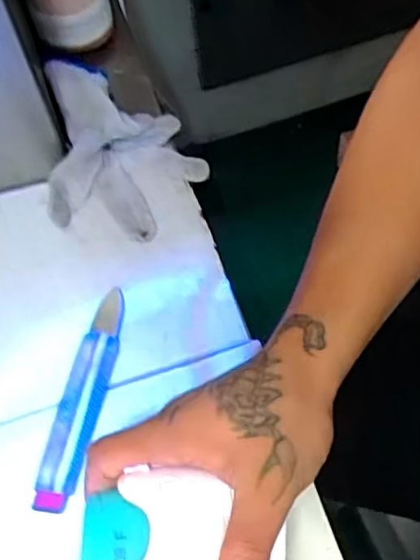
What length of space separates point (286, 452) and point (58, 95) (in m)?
0.389

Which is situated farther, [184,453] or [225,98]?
[225,98]

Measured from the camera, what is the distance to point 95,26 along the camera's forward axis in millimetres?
606

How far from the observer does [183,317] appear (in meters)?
0.459

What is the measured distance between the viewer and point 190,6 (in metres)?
1.171

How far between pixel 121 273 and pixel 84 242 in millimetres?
42

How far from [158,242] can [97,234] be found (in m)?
0.049

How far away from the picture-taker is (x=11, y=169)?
0.527 metres

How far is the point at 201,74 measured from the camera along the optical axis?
50.34 inches

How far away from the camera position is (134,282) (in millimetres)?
485

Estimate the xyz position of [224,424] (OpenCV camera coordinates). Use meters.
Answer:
(0.007, 0.072, 0.297)

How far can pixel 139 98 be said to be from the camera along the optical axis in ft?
2.066

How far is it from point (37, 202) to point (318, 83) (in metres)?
0.999

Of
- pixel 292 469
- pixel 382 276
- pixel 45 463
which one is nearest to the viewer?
pixel 292 469

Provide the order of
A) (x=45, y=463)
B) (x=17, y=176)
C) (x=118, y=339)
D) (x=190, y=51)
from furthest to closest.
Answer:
(x=190, y=51) > (x=17, y=176) > (x=118, y=339) > (x=45, y=463)

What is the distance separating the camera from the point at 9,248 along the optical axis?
49.9 centimetres

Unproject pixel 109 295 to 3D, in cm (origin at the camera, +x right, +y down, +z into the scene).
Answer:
(-7.3, 1.4, 46.7)

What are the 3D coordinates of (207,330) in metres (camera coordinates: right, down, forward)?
(-0.002, 0.038, 0.455)

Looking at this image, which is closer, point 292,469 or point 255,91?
point 292,469

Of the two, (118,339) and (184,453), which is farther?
(118,339)

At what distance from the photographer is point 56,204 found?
48.6 cm

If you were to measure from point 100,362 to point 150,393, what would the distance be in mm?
40

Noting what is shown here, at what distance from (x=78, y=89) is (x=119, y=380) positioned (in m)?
0.260
